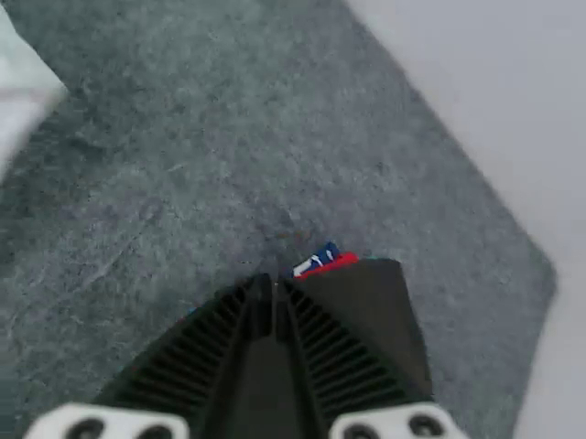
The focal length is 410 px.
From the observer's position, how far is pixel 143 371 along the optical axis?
0.09 metres

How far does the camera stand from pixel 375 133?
0.45 metres

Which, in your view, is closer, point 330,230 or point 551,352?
point 330,230

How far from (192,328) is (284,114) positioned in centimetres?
30.5

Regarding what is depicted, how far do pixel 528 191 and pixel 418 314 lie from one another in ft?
0.79

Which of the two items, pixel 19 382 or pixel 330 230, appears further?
pixel 330 230

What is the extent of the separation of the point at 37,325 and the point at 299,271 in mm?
191

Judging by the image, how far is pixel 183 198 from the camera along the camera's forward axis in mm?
316

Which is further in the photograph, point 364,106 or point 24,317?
point 364,106

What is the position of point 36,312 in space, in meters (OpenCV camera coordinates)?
(-0.157, 0.060, 0.258)

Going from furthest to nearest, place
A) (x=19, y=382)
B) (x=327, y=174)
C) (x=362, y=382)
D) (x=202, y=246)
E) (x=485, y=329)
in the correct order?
(x=485, y=329) > (x=327, y=174) > (x=202, y=246) > (x=19, y=382) > (x=362, y=382)

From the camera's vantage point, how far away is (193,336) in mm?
102

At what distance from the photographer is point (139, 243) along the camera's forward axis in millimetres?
295

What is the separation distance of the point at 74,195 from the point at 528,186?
0.52 m

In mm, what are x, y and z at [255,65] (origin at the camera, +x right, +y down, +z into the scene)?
(-30, -136, 374)

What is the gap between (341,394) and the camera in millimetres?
85

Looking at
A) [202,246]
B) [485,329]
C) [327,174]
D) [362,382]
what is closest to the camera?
[362,382]

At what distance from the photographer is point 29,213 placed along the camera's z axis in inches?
10.35

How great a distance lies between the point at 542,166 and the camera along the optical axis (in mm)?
506

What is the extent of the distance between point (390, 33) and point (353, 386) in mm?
471

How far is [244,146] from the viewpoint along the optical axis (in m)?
0.35

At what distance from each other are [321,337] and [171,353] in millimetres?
37

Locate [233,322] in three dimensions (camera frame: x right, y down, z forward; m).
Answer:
(-0.015, 0.029, 0.112)
